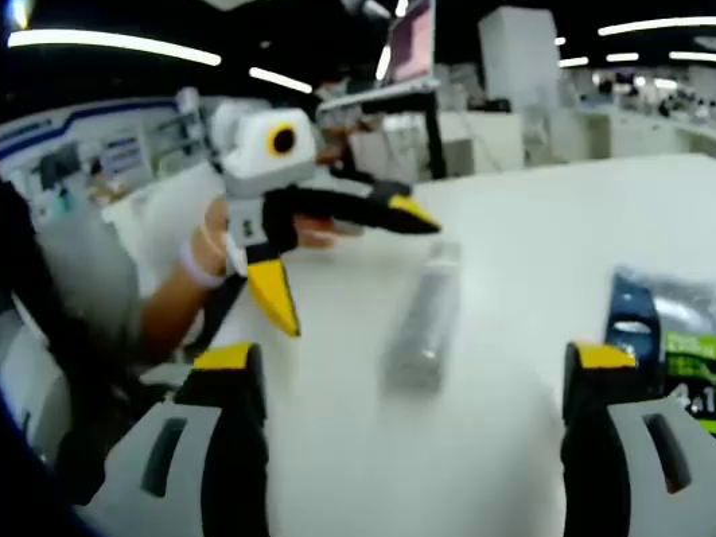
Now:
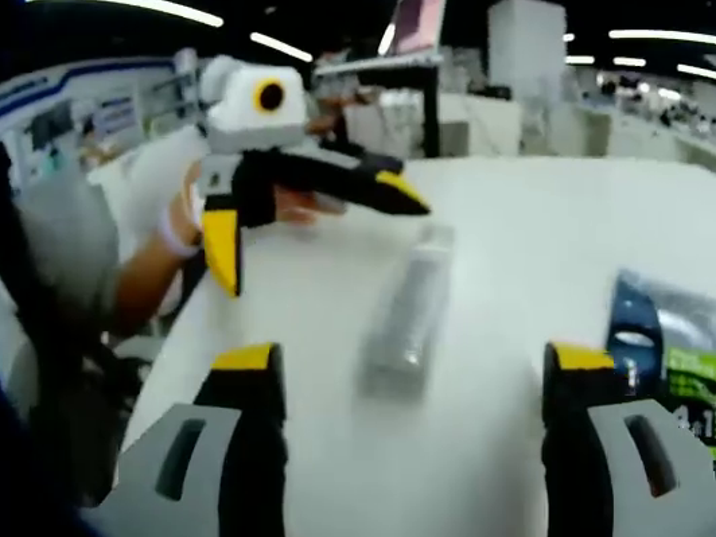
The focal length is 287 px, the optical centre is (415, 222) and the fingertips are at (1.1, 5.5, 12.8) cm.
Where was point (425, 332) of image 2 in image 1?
[439, 338]
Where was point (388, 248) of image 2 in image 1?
[402, 266]
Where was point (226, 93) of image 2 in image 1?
[240, 140]
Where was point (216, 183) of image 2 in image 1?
[250, 232]
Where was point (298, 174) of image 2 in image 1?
[315, 204]
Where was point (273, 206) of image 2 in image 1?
[295, 234]
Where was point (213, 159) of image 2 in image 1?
[237, 204]
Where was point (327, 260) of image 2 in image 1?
[347, 281]
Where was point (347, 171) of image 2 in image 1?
[362, 199]
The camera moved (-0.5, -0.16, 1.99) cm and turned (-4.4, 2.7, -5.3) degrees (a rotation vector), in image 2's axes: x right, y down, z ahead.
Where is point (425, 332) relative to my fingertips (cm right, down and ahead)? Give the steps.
Same point in image 1: (439, 338)
Lens distortion: too large to triangulate
Depth ≈ 13.2 cm
Right of the camera ≈ 0.5 cm
Down from the camera ≈ 5.4 cm
From the fingertips = (right, down, depth) - fingertips = (0.5, 5.4, 13.2) - (1.1, 5.5, 12.8) = (-0.6, -0.1, 0.4) cm
If I closed now, would that point be between the fingertips? yes
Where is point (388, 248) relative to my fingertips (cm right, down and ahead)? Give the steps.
Same point in image 1: (402, 266)
Lens distortion: small
With the camera's turn undone = (402, 266) rotated by (4.4, -2.7, 5.3) degrees = (386, 242)
Shift in y = 242 - 248 = -6 px, too small to triangulate
Depth ≈ 23.3 cm
Right of the camera = (x - centre x) · depth / focal length = (388 - 415) · 23.3 / 287 = -2.2 cm
Down from the camera = (y - centre y) · depth / focal length = (248 - 222) · 23.3 / 287 = 2.1 cm
From the fingertips = (right, down, depth) - fingertips = (-2.2, 2.1, 23.3) - (1.1, 5.5, 12.8) = (-3.3, -3.4, 10.5) cm
If I closed now, would that point be between the fingertips? no
